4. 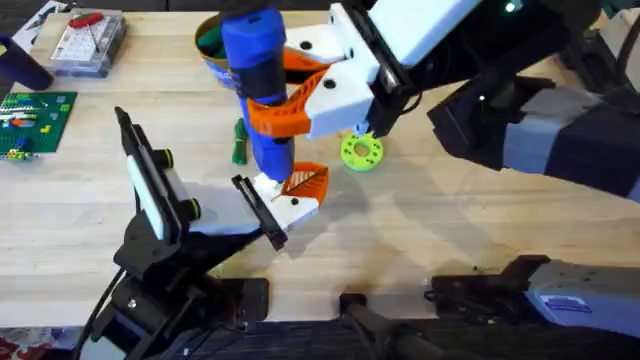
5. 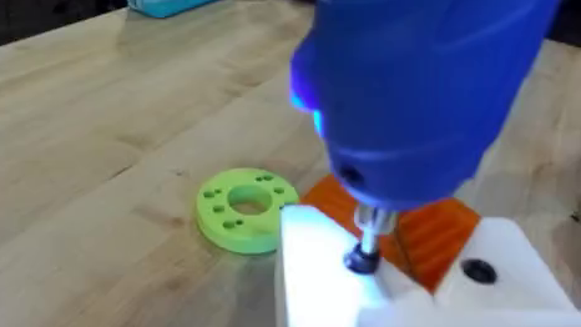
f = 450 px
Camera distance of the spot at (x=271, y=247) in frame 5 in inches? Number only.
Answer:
14.3
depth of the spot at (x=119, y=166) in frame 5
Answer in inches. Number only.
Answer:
16.9
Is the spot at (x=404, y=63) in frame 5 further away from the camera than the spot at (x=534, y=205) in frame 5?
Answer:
No.
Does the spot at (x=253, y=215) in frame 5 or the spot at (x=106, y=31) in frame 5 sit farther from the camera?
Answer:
spot at (x=106, y=31) in frame 5
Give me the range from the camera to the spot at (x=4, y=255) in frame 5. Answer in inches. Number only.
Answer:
13.1
